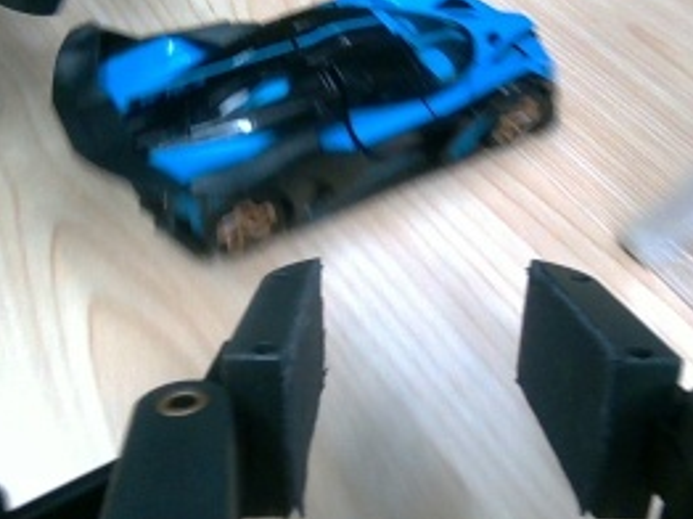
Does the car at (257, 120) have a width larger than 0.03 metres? Yes.
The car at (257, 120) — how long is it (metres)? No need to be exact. 0.14
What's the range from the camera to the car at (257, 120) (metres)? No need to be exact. 0.15
